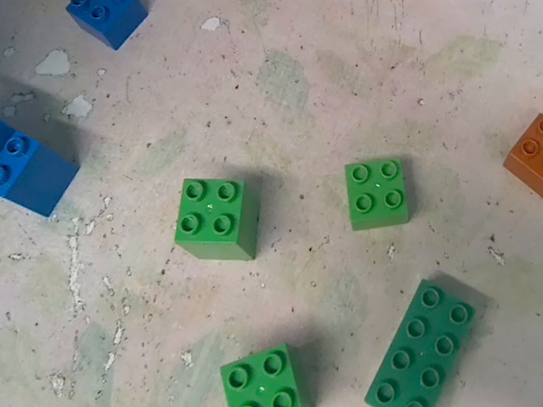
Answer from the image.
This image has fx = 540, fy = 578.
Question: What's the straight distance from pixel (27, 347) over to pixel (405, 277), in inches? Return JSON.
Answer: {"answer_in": 8.0}

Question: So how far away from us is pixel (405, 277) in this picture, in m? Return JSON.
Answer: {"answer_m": 0.297}

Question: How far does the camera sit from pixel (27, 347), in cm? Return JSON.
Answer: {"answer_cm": 32.8}

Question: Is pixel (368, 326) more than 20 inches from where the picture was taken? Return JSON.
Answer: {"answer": false}

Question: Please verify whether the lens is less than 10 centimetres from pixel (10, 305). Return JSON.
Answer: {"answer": false}

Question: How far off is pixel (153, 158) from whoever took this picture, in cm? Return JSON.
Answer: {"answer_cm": 34.5}

